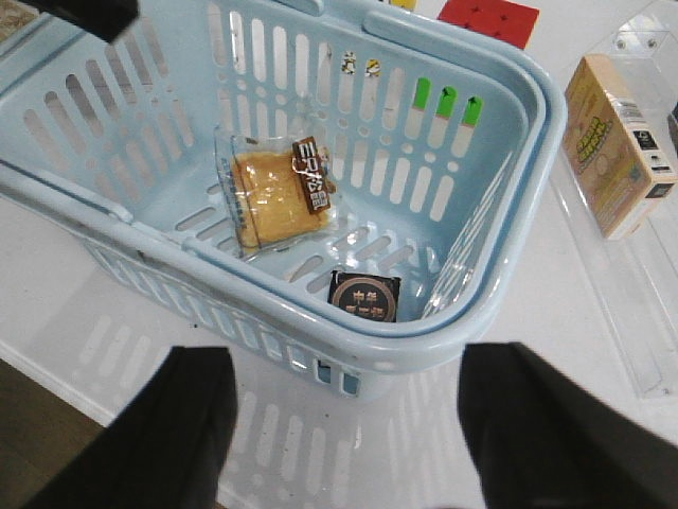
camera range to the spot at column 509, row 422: 89 millimeters.
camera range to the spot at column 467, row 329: 224 millimeters.
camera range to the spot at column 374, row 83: 379 millimeters.
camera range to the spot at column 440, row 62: 346 millimeters.
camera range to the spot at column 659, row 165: 415 millimeters.
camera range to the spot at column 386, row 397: 394 millimeters.
